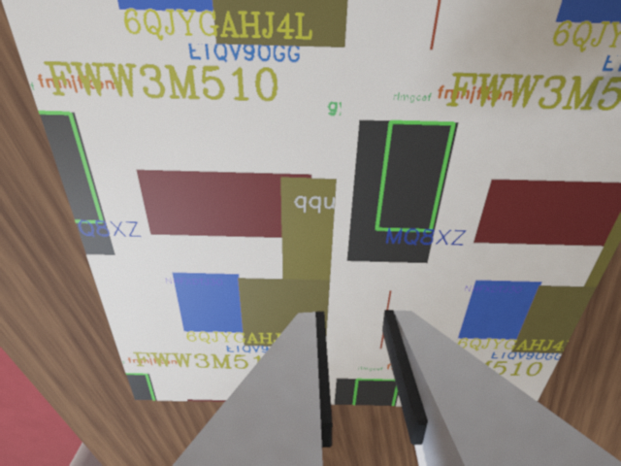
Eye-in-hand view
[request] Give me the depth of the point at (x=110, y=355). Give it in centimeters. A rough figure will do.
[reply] About 17 cm.
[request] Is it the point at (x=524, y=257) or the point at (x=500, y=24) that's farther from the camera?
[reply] The point at (x=524, y=257).
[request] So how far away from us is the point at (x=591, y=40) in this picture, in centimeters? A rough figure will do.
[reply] About 11 cm.
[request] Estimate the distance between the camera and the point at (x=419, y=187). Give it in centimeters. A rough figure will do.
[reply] About 13 cm.
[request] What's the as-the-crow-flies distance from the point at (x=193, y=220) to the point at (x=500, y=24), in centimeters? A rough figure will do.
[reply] About 12 cm.
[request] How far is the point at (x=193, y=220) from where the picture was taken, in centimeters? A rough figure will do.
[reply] About 14 cm.
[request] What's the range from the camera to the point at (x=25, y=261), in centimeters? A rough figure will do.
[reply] About 15 cm.
